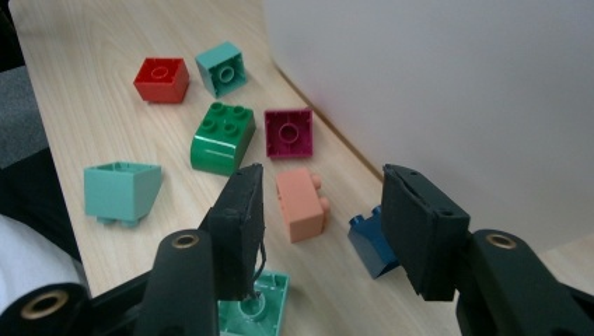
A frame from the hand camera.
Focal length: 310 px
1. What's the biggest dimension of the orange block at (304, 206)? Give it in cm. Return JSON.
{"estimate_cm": 4.0}
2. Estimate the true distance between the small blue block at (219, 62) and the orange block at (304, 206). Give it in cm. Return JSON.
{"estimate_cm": 13.6}
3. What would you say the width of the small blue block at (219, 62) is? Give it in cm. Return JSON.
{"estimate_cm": 3.4}
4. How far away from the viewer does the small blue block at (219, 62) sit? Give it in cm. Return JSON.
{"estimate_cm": 23.0}
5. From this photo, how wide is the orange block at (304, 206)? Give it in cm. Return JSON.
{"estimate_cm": 2.5}
